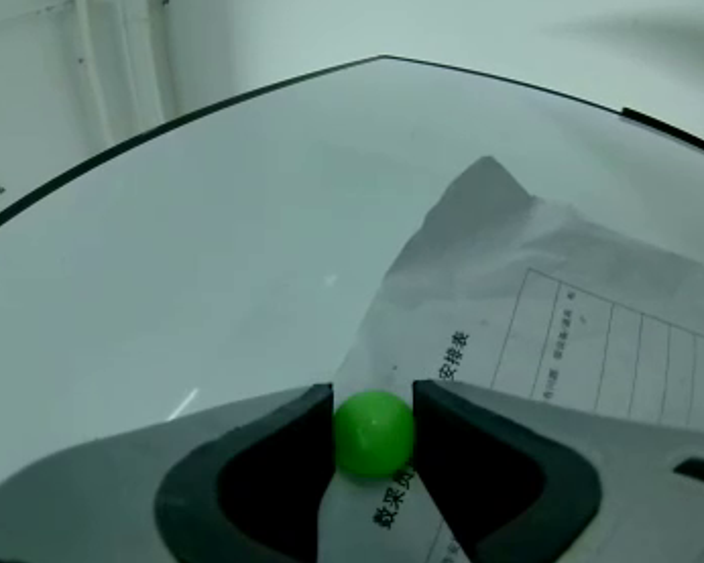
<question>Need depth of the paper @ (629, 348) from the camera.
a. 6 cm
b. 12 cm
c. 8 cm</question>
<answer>b</answer>
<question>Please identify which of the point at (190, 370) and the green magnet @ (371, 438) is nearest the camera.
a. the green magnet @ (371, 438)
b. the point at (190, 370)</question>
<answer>a</answer>
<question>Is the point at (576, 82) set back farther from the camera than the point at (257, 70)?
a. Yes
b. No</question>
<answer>b</answer>
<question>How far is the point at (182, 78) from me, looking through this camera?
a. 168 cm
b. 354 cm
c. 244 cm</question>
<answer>a</answer>
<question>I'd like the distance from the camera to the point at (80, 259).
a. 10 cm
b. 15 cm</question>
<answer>b</answer>
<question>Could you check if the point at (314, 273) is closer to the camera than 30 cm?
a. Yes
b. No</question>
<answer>a</answer>
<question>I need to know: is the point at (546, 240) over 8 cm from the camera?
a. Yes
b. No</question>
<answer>a</answer>
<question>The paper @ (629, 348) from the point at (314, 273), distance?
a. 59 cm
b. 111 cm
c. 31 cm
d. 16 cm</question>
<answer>d</answer>
